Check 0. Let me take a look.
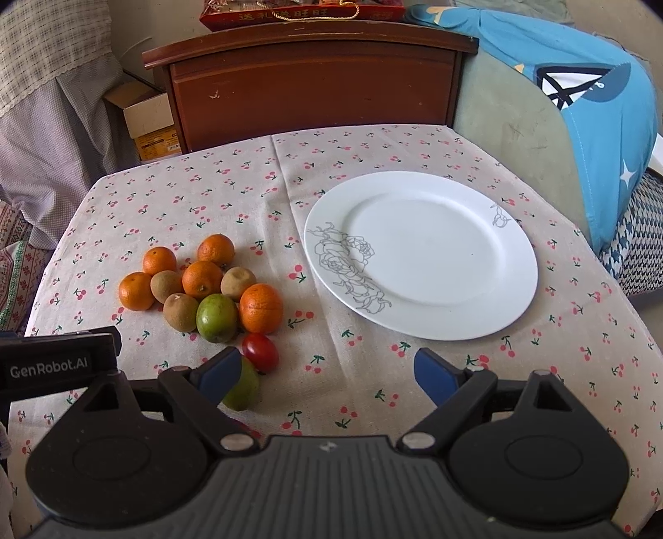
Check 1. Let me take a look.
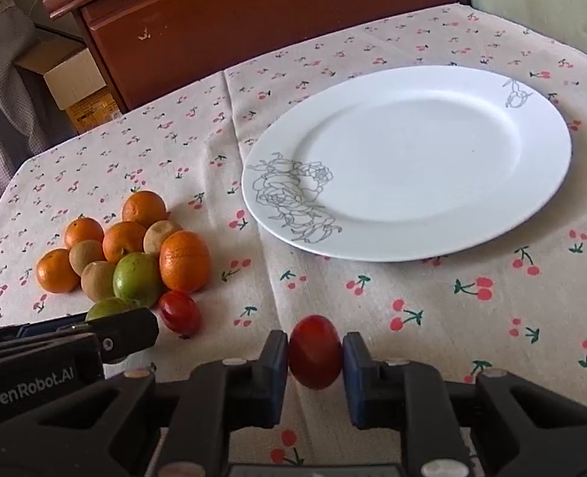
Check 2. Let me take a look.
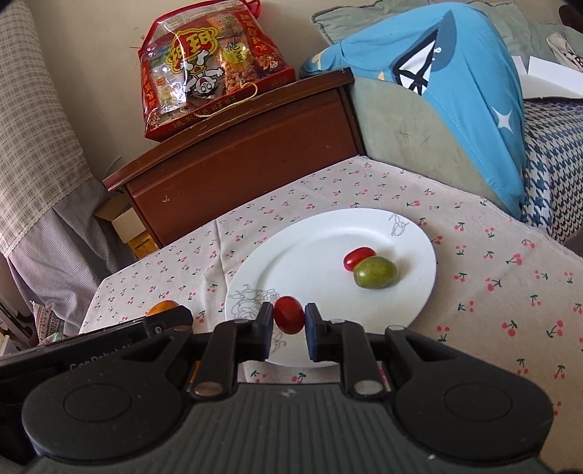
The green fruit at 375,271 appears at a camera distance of 0.21 m.
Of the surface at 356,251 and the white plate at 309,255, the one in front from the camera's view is the surface at 356,251.
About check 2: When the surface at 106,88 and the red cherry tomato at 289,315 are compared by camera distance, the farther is the surface at 106,88.
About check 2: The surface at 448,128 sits 0.24 m from the camera.
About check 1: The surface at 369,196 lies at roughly 0.25 m from the camera.
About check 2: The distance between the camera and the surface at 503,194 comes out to 0.21 m.
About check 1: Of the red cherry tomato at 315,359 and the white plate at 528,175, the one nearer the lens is the red cherry tomato.
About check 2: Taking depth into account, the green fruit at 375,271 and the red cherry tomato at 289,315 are 0.10 m apart.
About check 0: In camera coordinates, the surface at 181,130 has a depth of 0.40 m.
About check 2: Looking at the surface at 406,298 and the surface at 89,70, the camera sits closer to the surface at 406,298.
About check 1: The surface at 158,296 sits 0.24 m from the camera.
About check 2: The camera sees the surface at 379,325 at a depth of 0.18 m.
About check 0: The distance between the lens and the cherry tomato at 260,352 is 0.18 m.
